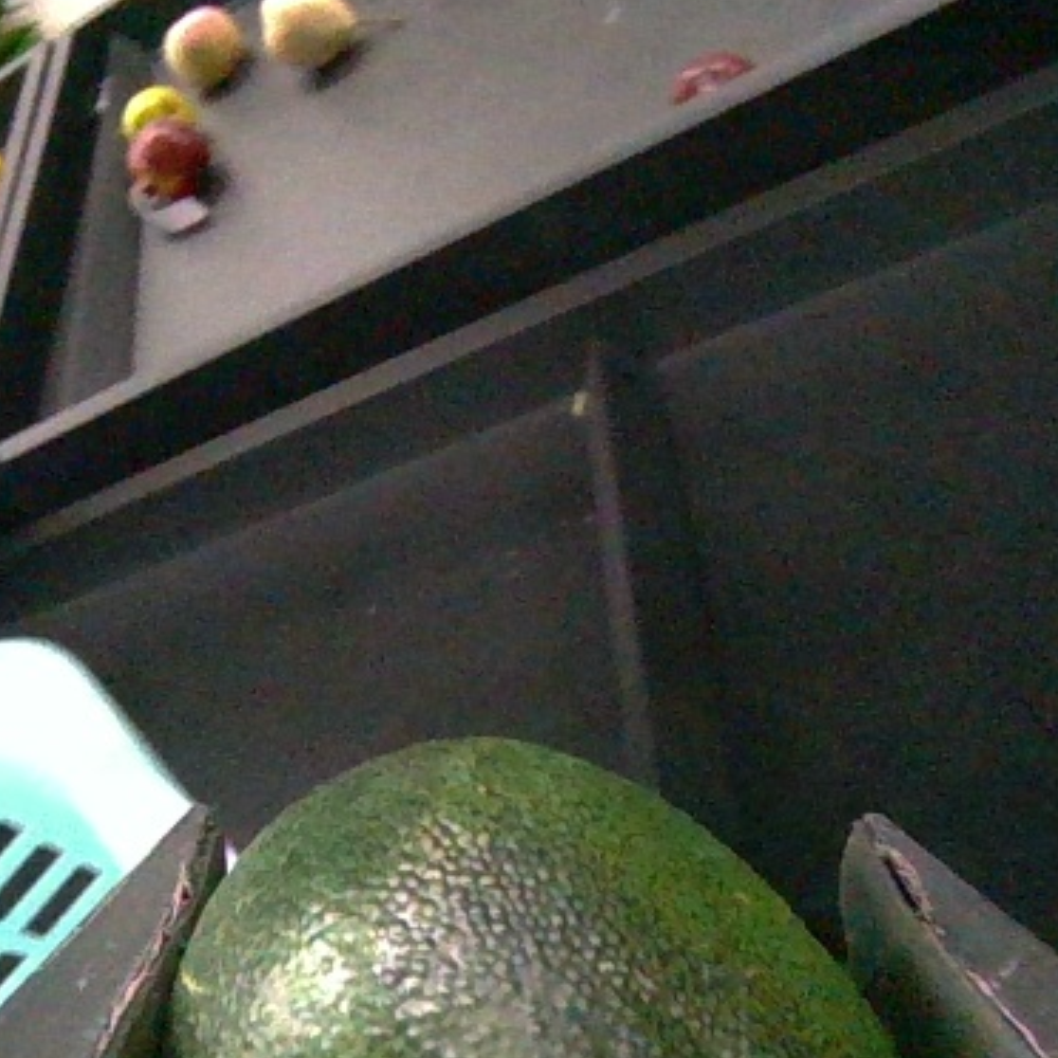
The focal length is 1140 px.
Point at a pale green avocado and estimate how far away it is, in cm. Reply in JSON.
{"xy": [499, 1025], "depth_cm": 6.7}
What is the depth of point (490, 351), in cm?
71.9
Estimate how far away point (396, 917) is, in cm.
7.3
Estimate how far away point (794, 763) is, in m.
0.548
